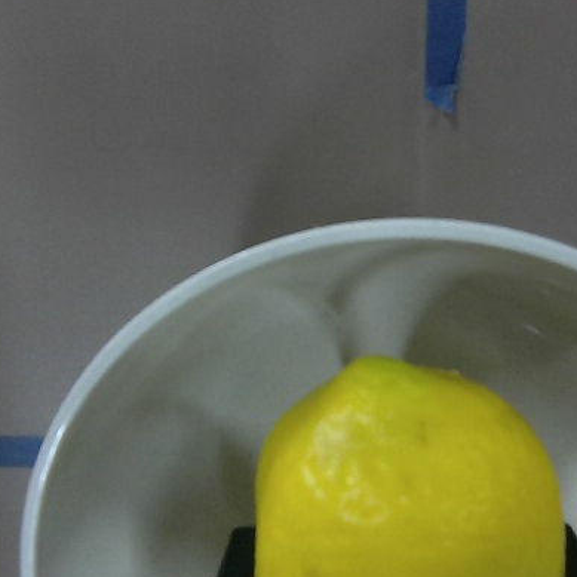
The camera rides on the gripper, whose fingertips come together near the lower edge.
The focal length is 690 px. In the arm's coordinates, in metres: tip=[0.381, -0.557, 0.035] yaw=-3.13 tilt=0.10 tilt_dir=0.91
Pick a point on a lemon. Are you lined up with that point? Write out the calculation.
Lemon: at (410, 518)
Spot straight below the gripper: (399, 559)
Error right in the image ≈ 0.002 m
Error up in the image ≈ 0.024 m
Image right, in the arm's axes = (cos(yaw), sin(yaw)) = (cos(-3.13), sin(-3.13)) = (-1.000, -0.012)
Image up, in the arm's axes = (-sin(yaw), cos(yaw)) = (0.012, -1.000)
Move = error right × image right + error up × image up = 0.002 × (-1.000, -0.012) + 0.024 × (0.012, -1.000) = (-0.002, -0.024) m
New position = tip + move = (0.381, -0.557) + (-0.002, -0.024) = (0.379, -0.581) m
Distance to move = √((-0.002)² + (-0.024)²) = 0.024 m
Lined up (within 0.02 m)? 0.024 ≥ 0.02, so no
